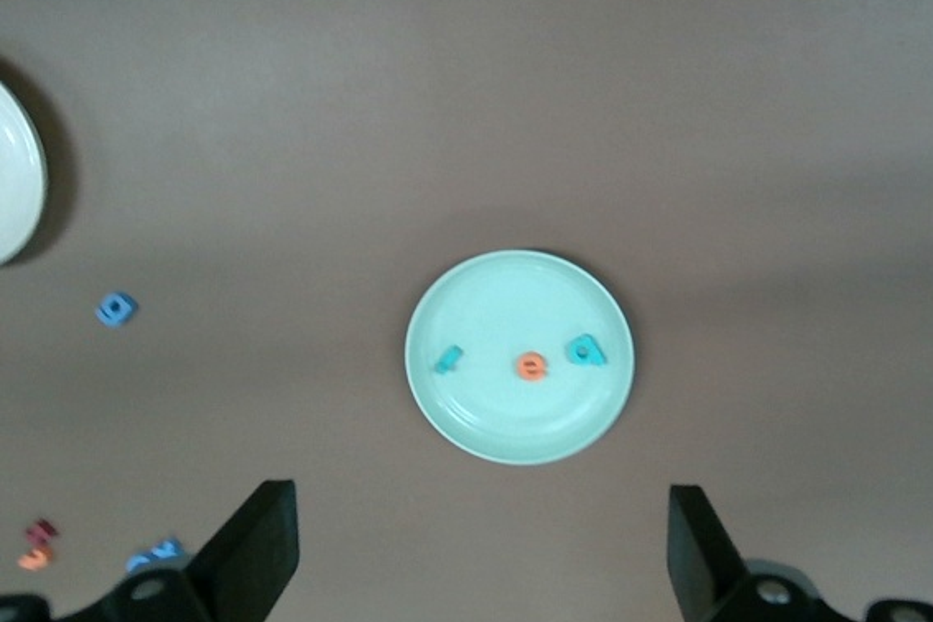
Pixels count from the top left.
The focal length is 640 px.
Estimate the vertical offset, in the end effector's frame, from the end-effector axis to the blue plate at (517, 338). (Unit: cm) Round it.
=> Shift 5 cm down.
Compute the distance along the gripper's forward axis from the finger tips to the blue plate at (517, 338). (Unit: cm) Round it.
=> Something like 40 cm.
